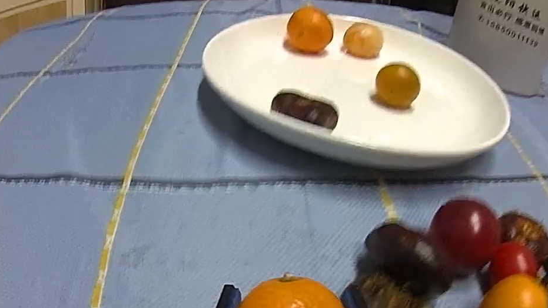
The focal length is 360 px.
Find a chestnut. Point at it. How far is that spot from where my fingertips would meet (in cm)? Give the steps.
Where the fingertips would meet: pixel (289, 301), depth ≈ 13.1 cm
Chestnut: pixel (305, 110), depth ≈ 21.5 cm
Ahead = object depth − fingertip depth = 21.5 − 13.1 = 8.4 cm
Right of the fingertips ≈ 0.9 cm
Down from the fingertips ≈ -9.4 cm
Distance = √(ahead² + right² + down²) = √(8.4² + 0.9² + (-9.4)²) = 12.6 cm
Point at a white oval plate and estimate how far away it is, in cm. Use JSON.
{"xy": [461, 126], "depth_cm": 27.3}
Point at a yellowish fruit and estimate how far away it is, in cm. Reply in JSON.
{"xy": [397, 85], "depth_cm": 26.5}
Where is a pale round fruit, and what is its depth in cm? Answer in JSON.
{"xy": [362, 39], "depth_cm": 33.5}
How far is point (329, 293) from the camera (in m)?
0.11
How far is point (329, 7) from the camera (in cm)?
49.4
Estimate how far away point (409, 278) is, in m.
0.14
